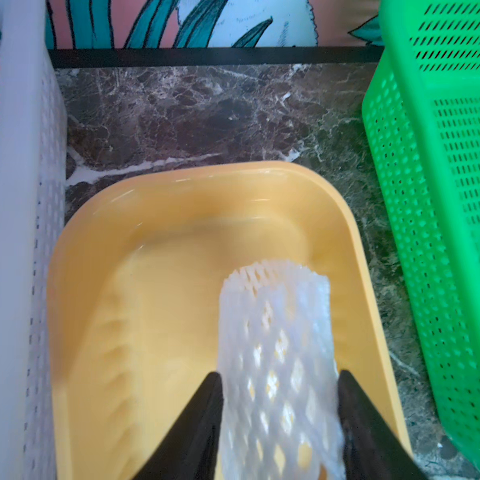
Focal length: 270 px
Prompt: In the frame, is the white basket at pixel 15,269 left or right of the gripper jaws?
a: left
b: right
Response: a

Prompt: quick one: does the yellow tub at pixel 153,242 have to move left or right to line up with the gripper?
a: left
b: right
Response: b

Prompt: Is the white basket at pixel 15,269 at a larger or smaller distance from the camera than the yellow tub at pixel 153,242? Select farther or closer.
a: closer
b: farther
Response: a

